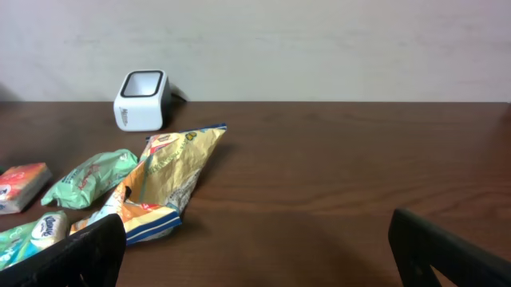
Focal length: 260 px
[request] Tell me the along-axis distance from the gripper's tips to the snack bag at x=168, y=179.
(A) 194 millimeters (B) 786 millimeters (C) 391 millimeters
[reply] (A)
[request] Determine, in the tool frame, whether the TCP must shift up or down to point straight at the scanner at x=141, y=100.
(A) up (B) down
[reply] (B)
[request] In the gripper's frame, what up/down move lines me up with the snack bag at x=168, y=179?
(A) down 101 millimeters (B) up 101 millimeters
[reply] (A)
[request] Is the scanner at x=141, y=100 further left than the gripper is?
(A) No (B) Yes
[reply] (B)
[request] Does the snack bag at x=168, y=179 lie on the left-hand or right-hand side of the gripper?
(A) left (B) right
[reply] (A)
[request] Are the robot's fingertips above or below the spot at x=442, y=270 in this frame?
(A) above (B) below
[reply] (A)
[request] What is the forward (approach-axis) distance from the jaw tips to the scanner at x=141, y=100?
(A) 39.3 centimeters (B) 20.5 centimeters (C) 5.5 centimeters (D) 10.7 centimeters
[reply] (A)
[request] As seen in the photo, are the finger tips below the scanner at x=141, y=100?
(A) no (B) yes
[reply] (B)
